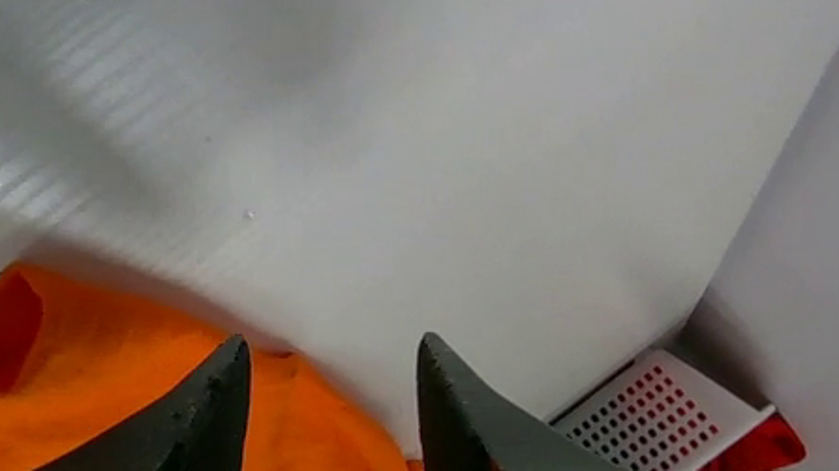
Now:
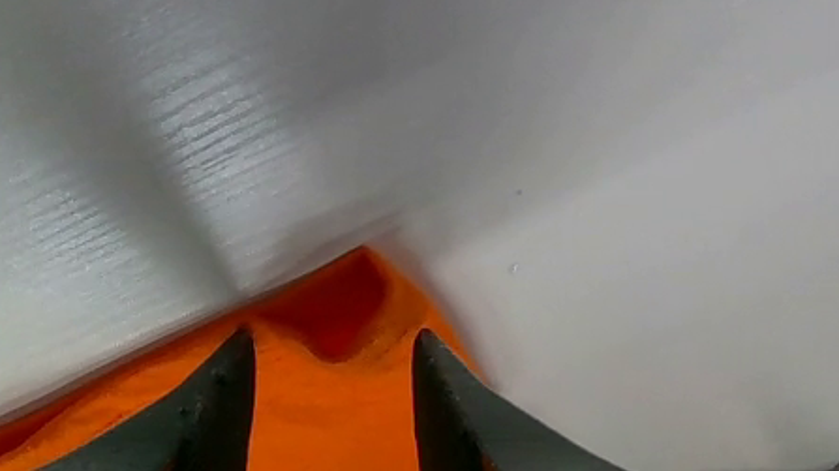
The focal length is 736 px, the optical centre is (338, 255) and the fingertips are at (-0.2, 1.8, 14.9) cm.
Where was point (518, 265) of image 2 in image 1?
[251, 209]
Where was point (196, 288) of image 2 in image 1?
out of view
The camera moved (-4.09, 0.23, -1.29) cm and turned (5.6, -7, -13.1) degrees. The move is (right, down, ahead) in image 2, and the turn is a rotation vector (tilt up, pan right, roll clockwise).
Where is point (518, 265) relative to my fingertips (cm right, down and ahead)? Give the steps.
Match in image 1: (251, 209)
Lens distortion: small
Without the rotation = (251, 209) rotated by (-5.6, 7, 13.1) degrees = (345, 272)
Disparity in x = 345 - 518 = -173 px
Pixels from centre = 345 - 338 = 7 px
Depth = (focal length * move right - pixels from centre * move ahead) / disparity = (736 * (-4.09) - 7 * (-1.29)) / (-173) = (-3010.24 - (-9.03)) / (-173) = -3001.21 / (-173) = 17.3 cm
Right of the camera = (x - centre x) * depth / focal length = (518 - 338) * 17.3 / 736 = 4.2 cm
Down from the camera = (y - centre y) * depth / focal length = (265 - 255) * 17.3 / 736 = 0.2 cm
Offset = (right, down, depth) - fingertips = (4.2, 0.2, 17.3) - (-0.2, 1.8, 14.9) = (4.4, -1.6, 2.4) cm
Between the fingers? no
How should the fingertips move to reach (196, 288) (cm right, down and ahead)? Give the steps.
Match in image 1: out of view, so can't triangulate
Estimated depth ~ 13.7 cm
Right of the camera = (x - centre x) * depth / focal length = (196 - 338) * 13.7 / 736 = -2.6 cm
Down from the camera = (y - centre y) * depth / focal length = (288 - 255) * 13.7 / 736 = 0.6 cm
Offset = (right, down, depth) - fingertips = (-2.6, 0.6, 13.7) - (-0.2, 1.8, 14.9) = (-2.4, -1.2, -1.2) cm
Between the fingers? maybe
